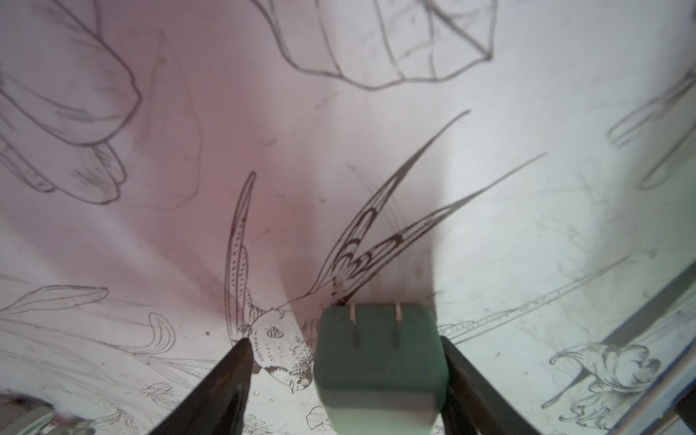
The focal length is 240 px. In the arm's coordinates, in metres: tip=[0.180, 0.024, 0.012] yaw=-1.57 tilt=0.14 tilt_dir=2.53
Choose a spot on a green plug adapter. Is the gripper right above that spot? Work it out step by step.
Green plug adapter: at (380, 363)
Where the gripper would land: (343, 352)
Offset right in the picture ≈ 0.013 m
Offset up in the picture ≈ 0.016 m, ignoring height (the point only appears below the landing spot because of the viewpoint)
Picture right, in the arm's axes = (cos(yaw), sin(yaw)) = (cos(-1.57), sin(-1.57)) = (0.001, -1.000)
Picture up, in the arm's axes = (-sin(yaw), cos(yaw)) = (1.000, 0.001)
Move = offset right * picture right + offset up * picture up = 0.013 * (0.001, -1.000) + 0.016 * (1.000, 0.001) = (0.016, -0.013) m
Target = tip + move = (0.180, 0.024) + (0.016, -0.013) = (0.196, 0.011) m
Distance to move = sqrt(0.016^2 + (-0.013)^2) = 0.021 m
Lined up (within 0.02 m)? 0.021 >= 0.02, so no
